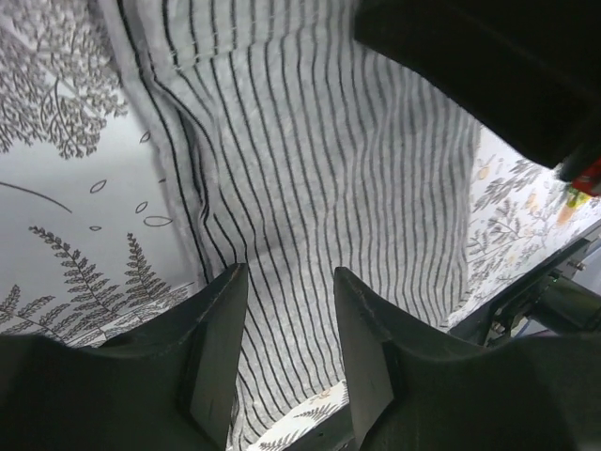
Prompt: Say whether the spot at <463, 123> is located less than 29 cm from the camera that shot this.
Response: Yes.

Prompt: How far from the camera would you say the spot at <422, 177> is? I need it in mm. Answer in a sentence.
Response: The z-distance from the camera to the spot at <422, 177> is 199 mm.

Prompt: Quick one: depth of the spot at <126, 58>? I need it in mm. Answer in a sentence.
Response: From the viewpoint of this photo, the spot at <126, 58> is 103 mm away.

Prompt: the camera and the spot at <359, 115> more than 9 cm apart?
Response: Yes.

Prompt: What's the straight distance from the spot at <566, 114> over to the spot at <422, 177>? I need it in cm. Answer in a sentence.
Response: The distance from the spot at <566, 114> to the spot at <422, 177> is 10.4 cm.

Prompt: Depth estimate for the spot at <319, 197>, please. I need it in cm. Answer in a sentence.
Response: The spot at <319, 197> sits 16.5 cm from the camera.

